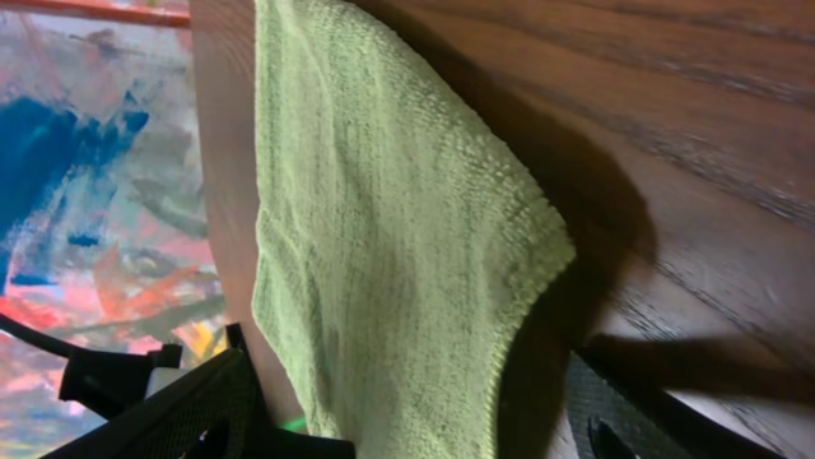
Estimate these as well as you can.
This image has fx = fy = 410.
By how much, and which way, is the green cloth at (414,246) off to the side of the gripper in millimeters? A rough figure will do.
right 3
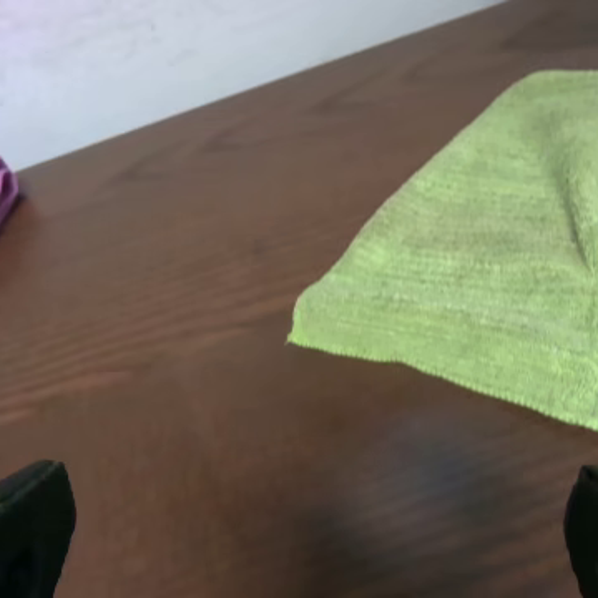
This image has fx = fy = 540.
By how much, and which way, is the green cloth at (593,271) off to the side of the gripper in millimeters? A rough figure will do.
right 155
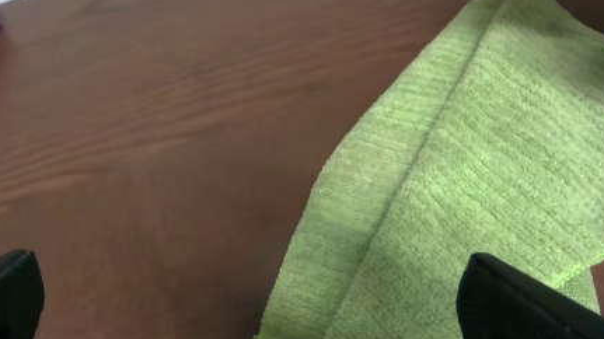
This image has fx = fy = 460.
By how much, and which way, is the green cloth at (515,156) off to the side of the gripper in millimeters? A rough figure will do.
right 151
